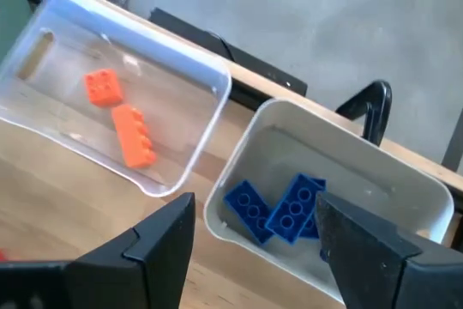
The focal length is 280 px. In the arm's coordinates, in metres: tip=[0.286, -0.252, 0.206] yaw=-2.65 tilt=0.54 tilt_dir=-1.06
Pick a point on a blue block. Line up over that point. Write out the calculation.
Blue block: pixel (242, 198)
Going straight down, the gripper lands at: (243, 206)
Error right in the picture ~ -0.002 m
Error up in the picture ~ 0.008 m
Picture right, in the arm's axes = (cos(yaw), sin(yaw)) = (cos(-2.65), sin(-2.65)) = (-0.882, -0.472)
Picture up, in the arm's axes = (-sin(yaw), cos(yaw)) = (0.472, -0.882)
Move = error right * picture right + error up * picture up = -0.002 * (-0.882, -0.472) + 0.008 * (0.472, -0.882) = (0.006, -0.006) m
Target = tip + move = (0.286, -0.252) + (0.006, -0.006) = (0.292, -0.258) m
Length of the move = sqrt(0.006**2 + (-0.006)**2) = 0.008 m
Lined up before moving (within 0.02 m)? 0.008 < 0.02, so yes
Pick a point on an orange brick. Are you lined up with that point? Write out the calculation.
Orange brick: pixel (103, 89)
Going straight down, the gripper lands at: (243, 206)
Error right in the picture ~ -0.156 m
Error up in the picture ~ 0.126 m
Picture right, in the arm's axes = (cos(yaw), sin(yaw)) = (cos(-2.65), sin(-2.65)) = (-0.882, -0.472)
Picture up, in the arm's axes = (-sin(yaw), cos(yaw)) = (0.472, -0.882)
Move = error right * picture right + error up * picture up = -0.156 * (-0.882, -0.472) + 0.126 * (0.472, -0.882) = (0.197, -0.038) m
Target = tip + move = (0.286, -0.252) + (0.197, -0.038) = (0.483, -0.290) m
Length of the move = sqrt(0.197**2 + (-0.038)**2) = 0.201 m
Lined up (within 0.02 m)? 0.201 >= 0.02, so no
